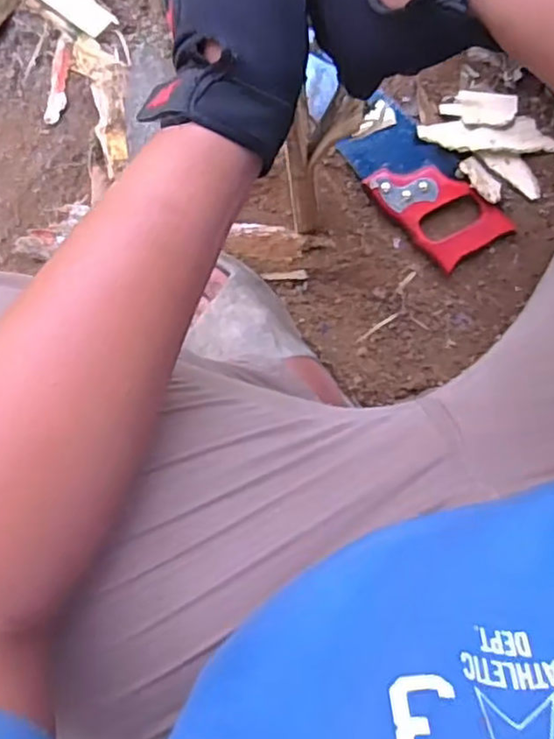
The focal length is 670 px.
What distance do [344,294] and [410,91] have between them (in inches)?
8.96

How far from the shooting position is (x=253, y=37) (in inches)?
11.10

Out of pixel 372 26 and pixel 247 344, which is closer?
pixel 372 26

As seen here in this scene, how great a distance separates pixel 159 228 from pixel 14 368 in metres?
0.08

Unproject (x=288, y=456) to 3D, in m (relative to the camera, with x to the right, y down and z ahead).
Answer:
(0.007, 0.048, 0.404)

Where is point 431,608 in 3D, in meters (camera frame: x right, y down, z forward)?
(0.064, 0.096, 0.294)

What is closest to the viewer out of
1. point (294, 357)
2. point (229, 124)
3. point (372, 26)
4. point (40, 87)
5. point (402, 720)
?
point (402, 720)

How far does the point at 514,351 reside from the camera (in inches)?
17.51

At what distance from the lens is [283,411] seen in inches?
16.47

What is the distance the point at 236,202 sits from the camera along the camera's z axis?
1.045 ft

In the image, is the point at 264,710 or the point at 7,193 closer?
the point at 264,710

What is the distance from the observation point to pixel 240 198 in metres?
0.32

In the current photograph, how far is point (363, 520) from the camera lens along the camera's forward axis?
0.39 meters

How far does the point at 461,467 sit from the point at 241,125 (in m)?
0.23

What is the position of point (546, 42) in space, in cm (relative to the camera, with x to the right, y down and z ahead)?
(10.4, -12.5, 23.7)

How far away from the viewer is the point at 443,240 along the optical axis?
0.68m

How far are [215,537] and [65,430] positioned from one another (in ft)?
0.40

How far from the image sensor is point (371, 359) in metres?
0.70

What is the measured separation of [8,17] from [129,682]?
783 millimetres

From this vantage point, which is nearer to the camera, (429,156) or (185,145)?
(185,145)

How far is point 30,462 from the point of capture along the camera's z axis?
0.28 metres

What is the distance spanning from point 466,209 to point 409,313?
125mm

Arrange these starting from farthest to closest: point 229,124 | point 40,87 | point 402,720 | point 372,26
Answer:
1. point 40,87
2. point 229,124
3. point 372,26
4. point 402,720
